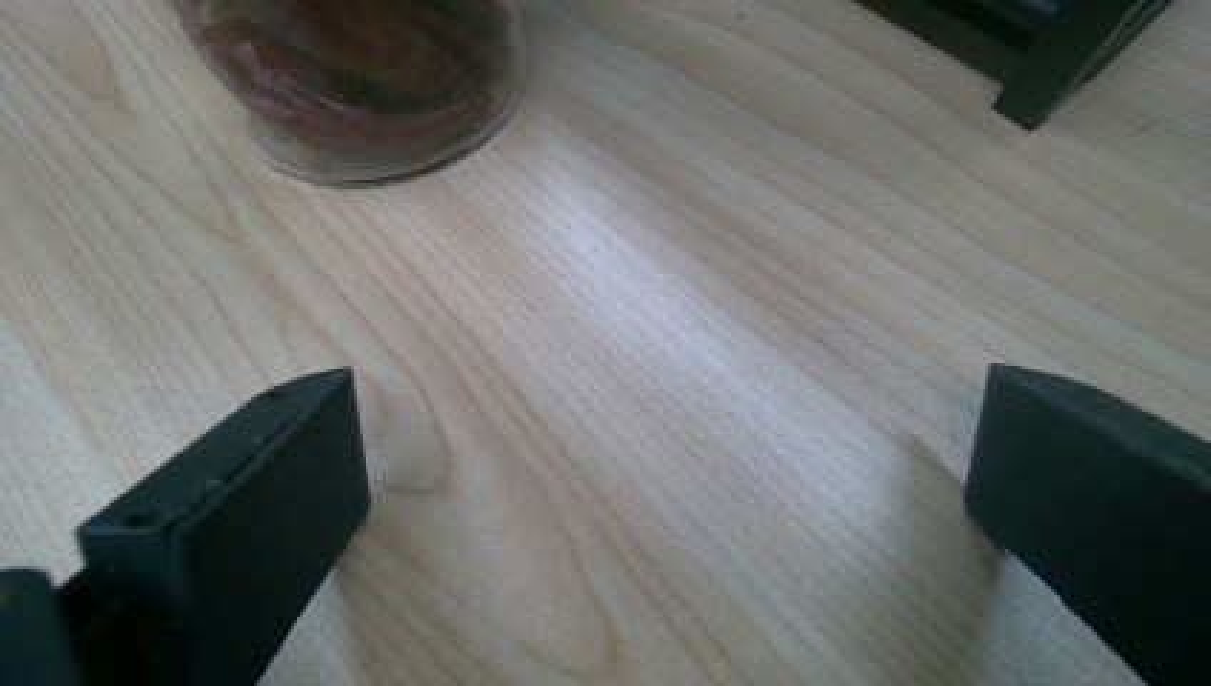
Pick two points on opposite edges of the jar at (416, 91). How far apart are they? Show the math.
Real size ≈ 5.3 cm
Edges: (232, 91), (518, 91)
Apparent size = 518 − 232 = 286 px
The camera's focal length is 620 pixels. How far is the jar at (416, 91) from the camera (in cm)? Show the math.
Depth = focal length × real size ÷ apparent size = 620 × 5.3 ÷ 286 = 11.5 cm
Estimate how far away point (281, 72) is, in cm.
10.5
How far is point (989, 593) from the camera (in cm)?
8.9
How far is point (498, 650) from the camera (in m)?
0.086
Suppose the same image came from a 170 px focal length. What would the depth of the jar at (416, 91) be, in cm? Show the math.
Depth = focal length × real size ÷ apparent size = 170 × 5.3 ÷ 286 = 3.2 cm
